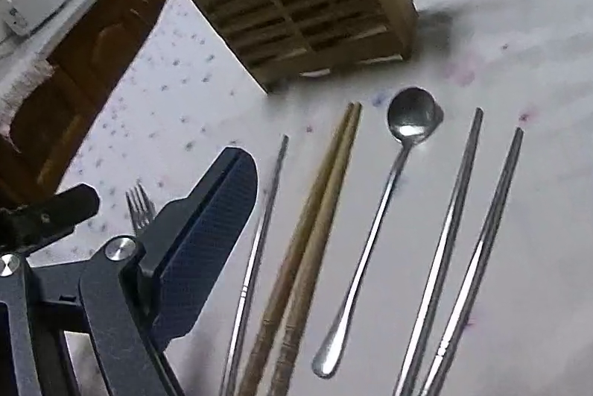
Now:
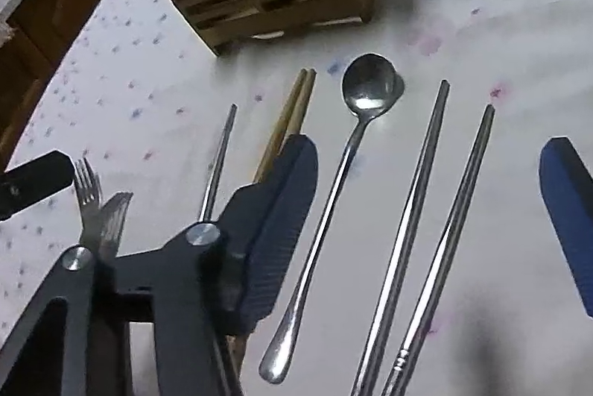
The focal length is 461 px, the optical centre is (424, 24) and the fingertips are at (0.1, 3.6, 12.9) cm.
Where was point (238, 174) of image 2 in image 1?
[290, 199]
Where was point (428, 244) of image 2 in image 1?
[465, 252]
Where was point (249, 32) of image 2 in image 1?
[298, 70]
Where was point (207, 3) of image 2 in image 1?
[258, 44]
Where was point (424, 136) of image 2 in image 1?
[461, 158]
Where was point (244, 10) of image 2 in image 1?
[293, 49]
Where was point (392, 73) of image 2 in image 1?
[432, 103]
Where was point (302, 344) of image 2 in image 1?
[351, 342]
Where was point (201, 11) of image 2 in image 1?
[253, 51]
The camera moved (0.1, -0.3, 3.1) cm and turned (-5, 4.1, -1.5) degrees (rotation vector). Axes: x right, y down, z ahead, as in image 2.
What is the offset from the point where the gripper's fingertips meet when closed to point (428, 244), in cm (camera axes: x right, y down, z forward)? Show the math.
Match in image 1: (465, 252)
Lens distortion: too large to triangulate
Depth ~ 18.1 cm
Right of the camera ~ 0.2 cm
Down from the camera ~ 9.4 cm
Offset = (right, down, depth) - fingertips = (0.2, 9.4, 18.1) - (0.1, 3.6, 12.9) = (0.1, 5.8, 5.2) cm
Between the fingers? no
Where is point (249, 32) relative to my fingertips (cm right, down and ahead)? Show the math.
Match in image 1: (298, 70)
Lens distortion: too large to triangulate
Depth ~ 32.9 cm
Right of the camera ~ -13.1 cm
Down from the camera ~ 0.6 cm
Offset = (right, down, depth) - fingertips = (-13.1, 0.6, 32.9) - (0.1, 3.6, 12.9) = (-13.2, -3.0, 20.0) cm
Between the fingers? no
